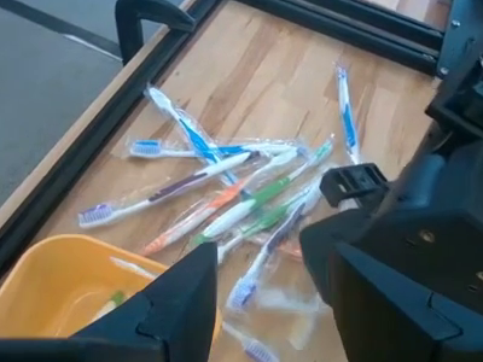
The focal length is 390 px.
Suppose you stand behind the camera facing the same way. Which shoulder, left or right, is the yellow bin @ 65,278 closer to?
[1] right
[2] left
Answer:
[2]
Which side of the photo is the yellow bin @ 65,278 on, left or right?
[1] left
[2] right
Answer:
[1]
